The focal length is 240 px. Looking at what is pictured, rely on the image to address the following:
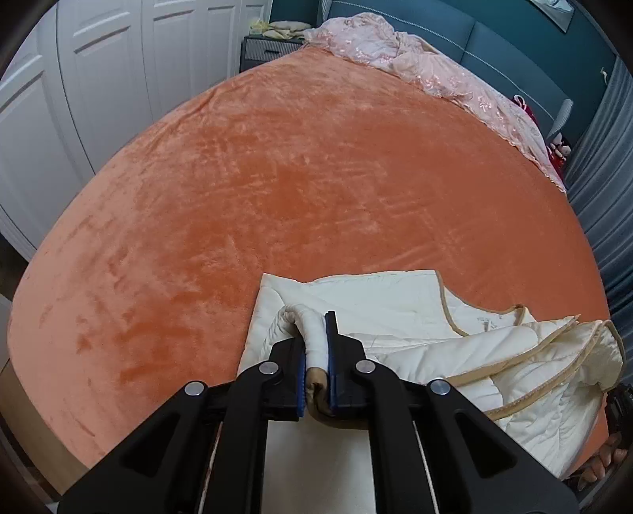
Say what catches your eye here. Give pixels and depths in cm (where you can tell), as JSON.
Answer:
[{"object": "dark nightstand", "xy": [265, 50]}, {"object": "orange bed cover", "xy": [297, 178], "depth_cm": 34.0}, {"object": "cream quilted garment", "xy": [415, 312], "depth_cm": 25.6}, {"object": "crumpled pink embroidered quilt", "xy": [427, 67], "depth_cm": 85.9}]

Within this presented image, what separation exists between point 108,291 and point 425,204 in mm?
469

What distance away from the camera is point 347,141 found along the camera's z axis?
42.8 cm

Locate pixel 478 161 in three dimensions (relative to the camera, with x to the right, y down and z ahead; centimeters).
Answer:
(48.0, -28.7, 56.5)

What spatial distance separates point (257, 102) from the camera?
1.482 feet

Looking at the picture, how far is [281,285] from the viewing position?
232 millimetres

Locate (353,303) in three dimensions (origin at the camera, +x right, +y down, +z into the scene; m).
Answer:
(0.037, 0.045, 0.238)

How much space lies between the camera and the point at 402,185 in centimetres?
39.1

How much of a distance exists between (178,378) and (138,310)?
0.265 ft

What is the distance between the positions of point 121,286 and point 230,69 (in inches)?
68.58

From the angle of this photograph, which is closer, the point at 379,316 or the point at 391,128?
the point at 379,316

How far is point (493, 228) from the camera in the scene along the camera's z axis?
39.9cm

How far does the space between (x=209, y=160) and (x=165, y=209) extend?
10.8 centimetres

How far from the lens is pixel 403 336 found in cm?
23.2

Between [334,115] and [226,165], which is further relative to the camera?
[334,115]

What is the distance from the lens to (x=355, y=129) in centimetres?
46.6

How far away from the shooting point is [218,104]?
0.418 m
